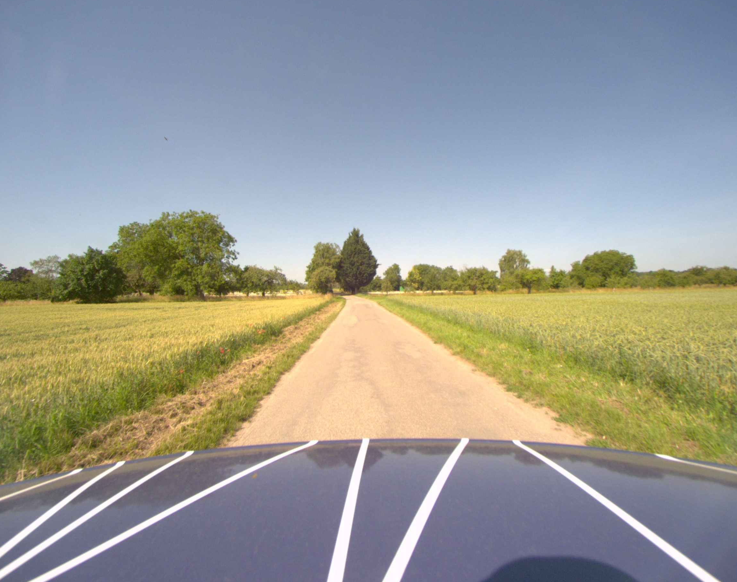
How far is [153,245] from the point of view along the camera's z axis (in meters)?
41.8

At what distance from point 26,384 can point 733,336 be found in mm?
14415

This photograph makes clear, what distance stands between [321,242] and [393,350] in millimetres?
72412

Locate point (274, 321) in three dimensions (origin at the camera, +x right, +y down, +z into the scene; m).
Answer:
(-3.91, 1.26, 12.12)

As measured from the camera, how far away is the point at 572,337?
7257 millimetres

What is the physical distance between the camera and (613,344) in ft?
19.7

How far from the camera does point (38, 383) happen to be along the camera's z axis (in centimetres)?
452

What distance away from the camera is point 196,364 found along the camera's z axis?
580 centimetres

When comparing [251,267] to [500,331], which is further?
[251,267]

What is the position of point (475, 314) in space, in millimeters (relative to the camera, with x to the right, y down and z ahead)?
(4606, 1013, 12728)

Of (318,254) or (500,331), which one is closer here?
(500,331)

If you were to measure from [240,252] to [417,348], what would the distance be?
49.3 m

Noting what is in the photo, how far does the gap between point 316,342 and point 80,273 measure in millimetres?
44804

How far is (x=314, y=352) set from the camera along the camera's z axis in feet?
27.2

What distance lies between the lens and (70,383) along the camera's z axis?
448 centimetres

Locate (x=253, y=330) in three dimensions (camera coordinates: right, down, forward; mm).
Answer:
(-3667, 1261, 9259)

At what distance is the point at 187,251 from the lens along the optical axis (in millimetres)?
43147

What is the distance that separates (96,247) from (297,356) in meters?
47.7

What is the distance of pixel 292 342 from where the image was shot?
962cm

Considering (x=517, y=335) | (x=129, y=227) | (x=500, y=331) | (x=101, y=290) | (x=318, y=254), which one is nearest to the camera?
(x=517, y=335)

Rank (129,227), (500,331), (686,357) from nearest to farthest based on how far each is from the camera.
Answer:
(686,357) < (500,331) < (129,227)

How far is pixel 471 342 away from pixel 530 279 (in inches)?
1767

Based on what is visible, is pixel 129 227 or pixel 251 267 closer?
pixel 251 267
